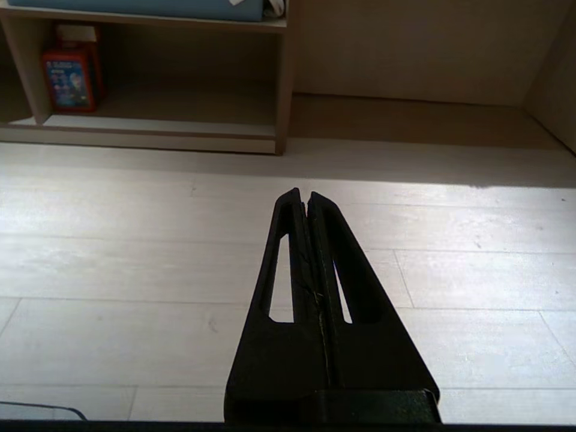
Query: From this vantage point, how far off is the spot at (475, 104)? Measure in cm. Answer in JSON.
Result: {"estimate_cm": 181.8}
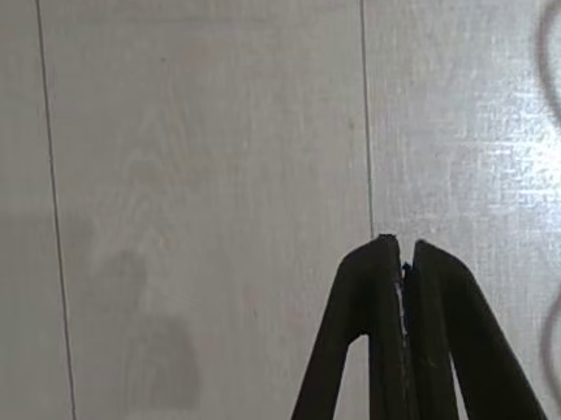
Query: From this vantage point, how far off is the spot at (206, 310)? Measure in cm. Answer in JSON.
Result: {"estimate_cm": 53.5}
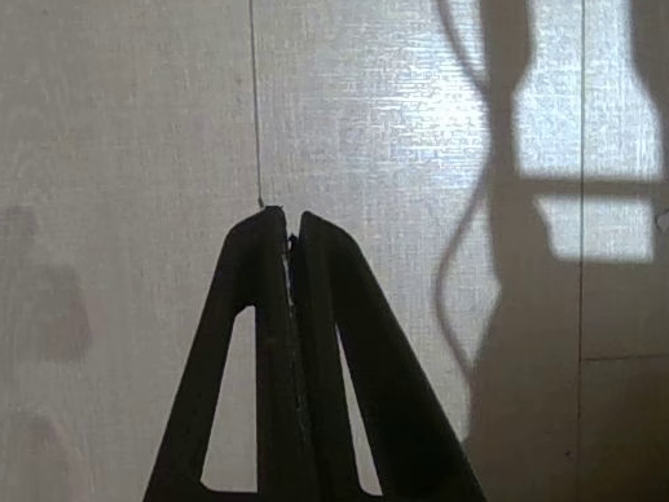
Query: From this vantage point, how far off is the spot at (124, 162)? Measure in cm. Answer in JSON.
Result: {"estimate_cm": 50.3}
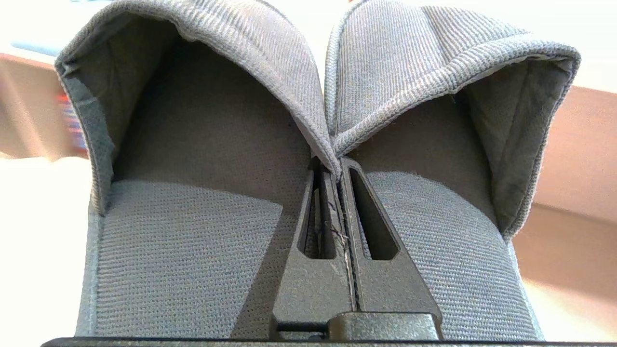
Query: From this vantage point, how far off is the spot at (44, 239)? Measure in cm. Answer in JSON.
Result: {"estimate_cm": 80.8}
